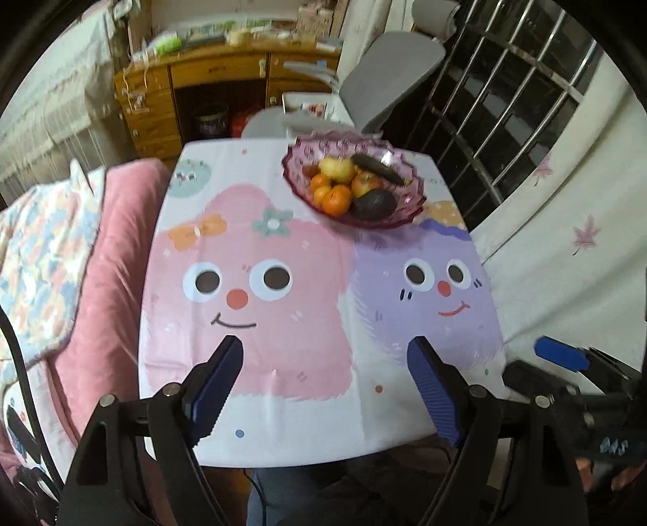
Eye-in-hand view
1. How far apart, point to point, are pixel (339, 374) and pixel (464, 159)? Answer in centimetres. Leave out the unit.
70.6
2. the depth at pixel (190, 159)? Answer in centimetres. Leave out the unit.
47.1
3. Do you think pixel (229, 451) or pixel (326, 115) is closer to the camera?
pixel (229, 451)
4. distance from pixel (326, 115) to pixel (229, 451)? Answer in centimetres. Leave out the unit.
113.2
5. I want the one farther from the camera, pixel (339, 374) or pixel (402, 283).
pixel (402, 283)
6. Tell me the distance between the camera and pixel (464, 159). Answer in centimetres. Leave out the unit.
61.8
7. How much distance separates the camera from pixel (390, 165)? Answer in centimetres. Leave out the unit.
49.2
8. How far is pixel (190, 159) located from pixel (390, 165)? Answer in centimetres. Leave out the unit.
45.4
